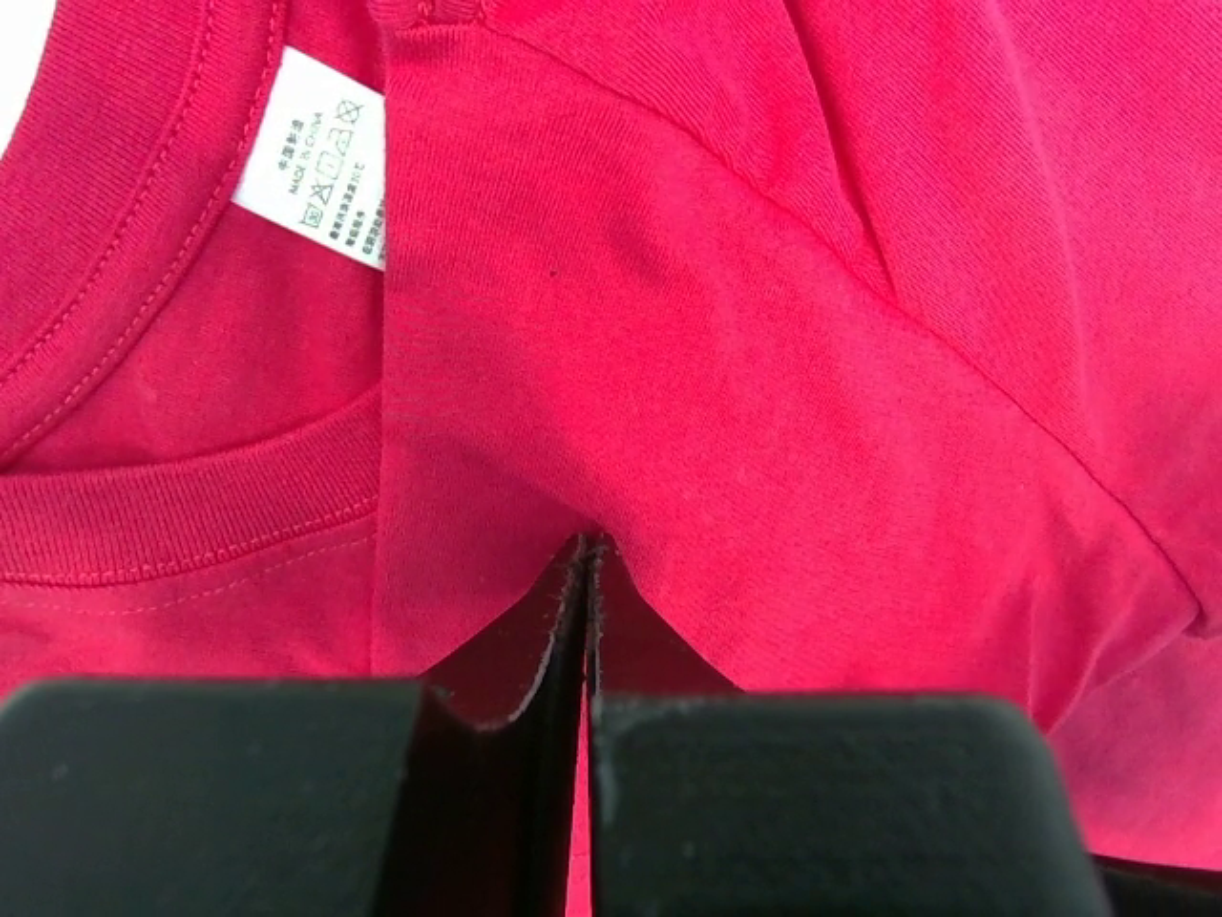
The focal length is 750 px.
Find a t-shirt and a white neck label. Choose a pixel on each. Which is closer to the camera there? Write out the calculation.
T-shirt: at (764, 344), depth ≈ 14.2 cm
White neck label: at (316, 161), depth ≈ 11.5 cm
Depths: 11.5 < 14.2
Answer: white neck label
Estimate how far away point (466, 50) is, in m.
0.114
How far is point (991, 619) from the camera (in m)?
0.178
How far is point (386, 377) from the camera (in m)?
0.128
